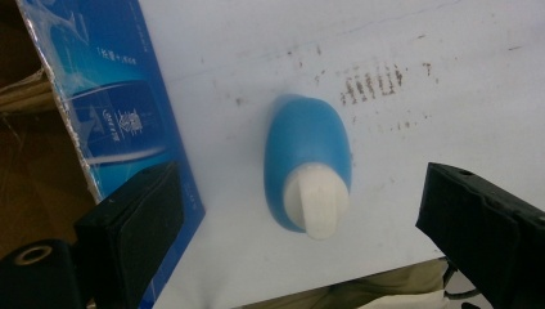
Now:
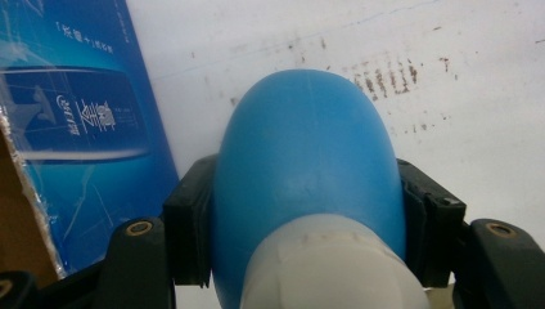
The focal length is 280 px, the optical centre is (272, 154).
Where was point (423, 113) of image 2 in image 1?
[407, 113]
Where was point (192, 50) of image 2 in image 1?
[201, 56]
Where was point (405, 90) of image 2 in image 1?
[391, 92]
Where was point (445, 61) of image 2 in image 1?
[427, 66]
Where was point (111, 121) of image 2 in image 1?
[139, 125]
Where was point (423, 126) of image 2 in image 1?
[406, 124]
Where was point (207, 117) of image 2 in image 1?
[215, 116]
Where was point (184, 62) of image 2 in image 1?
[195, 66]
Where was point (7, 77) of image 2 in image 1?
[73, 102]
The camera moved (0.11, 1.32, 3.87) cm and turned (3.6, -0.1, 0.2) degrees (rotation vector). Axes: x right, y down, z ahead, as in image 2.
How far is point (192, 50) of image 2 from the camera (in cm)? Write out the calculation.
Same point in image 1: (201, 56)
Lens distortion: small
Without the rotation = (201, 56) rotated by (-3.6, 0.1, -0.2) degrees = (203, 76)
Parallax in y = 76 - 50 = 26 px
Pixels from centre = 76 - 154 = -78 px
Depth = (focal length * move down - pixels from centre * move ahead) / parallax = (280 * 1.32 - (-78) * 3.87) / 26 = (369.6 - (-301.86)) / 26 = 671.46 / 26 = 25.8 cm
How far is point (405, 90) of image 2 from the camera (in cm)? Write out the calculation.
Same point in image 1: (391, 92)
Lens distortion: small
Without the rotation = (391, 92) rotated by (-3.6, 0.1, -0.2) degrees = (390, 110)
Parallax in y = 110 - 90 = 20 px
Pixels from centre = 110 - 154 = -44 px
Depth = (focal length * move down - pixels from centre * move ahead) / parallax = (280 * 1.32 - (-44) * 3.87) / 20 = (369.6 - (-170.28)) / 20 = 539.88 / 20 = 27.0 cm
